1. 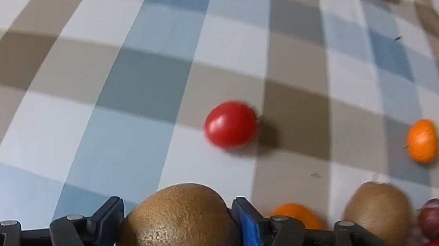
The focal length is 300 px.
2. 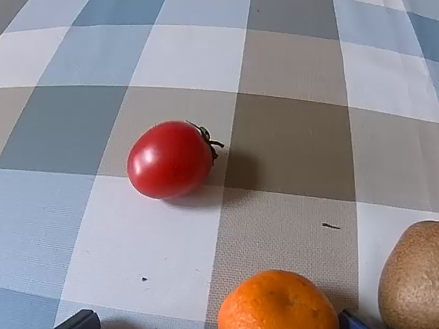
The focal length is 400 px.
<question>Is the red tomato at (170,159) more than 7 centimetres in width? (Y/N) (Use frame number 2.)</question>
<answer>N.</answer>
